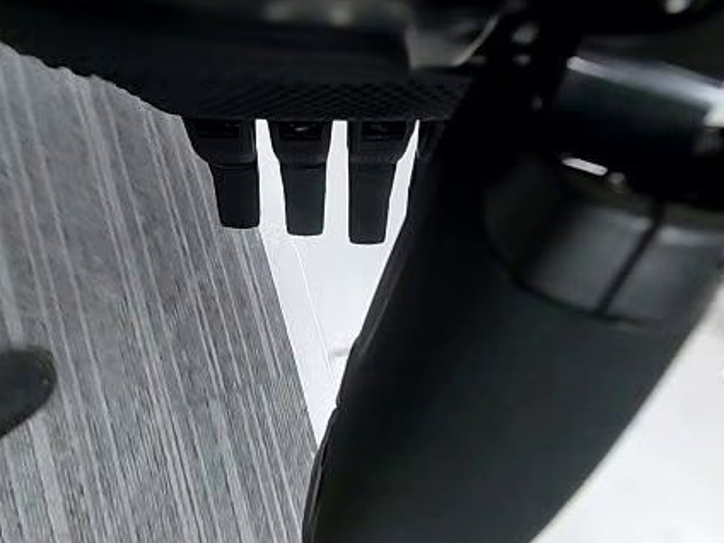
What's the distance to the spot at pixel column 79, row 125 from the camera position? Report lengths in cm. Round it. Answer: Estimated at 55 centimeters.
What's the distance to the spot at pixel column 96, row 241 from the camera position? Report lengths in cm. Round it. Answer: Estimated at 53 centimeters.
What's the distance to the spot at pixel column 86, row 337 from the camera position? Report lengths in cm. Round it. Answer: Estimated at 51 centimeters.
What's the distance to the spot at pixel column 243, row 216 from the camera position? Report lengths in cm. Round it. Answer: Estimated at 14 centimeters.
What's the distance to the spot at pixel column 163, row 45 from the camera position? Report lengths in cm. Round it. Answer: Estimated at 5 centimeters.
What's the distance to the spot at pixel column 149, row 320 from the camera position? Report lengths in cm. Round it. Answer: Estimated at 54 centimeters.
